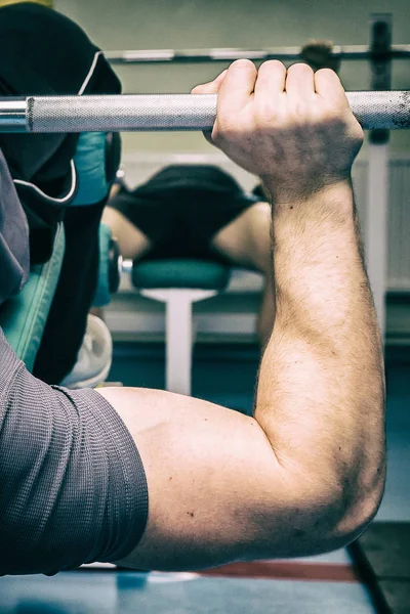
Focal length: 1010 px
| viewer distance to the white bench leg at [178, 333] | 280.2 cm. |
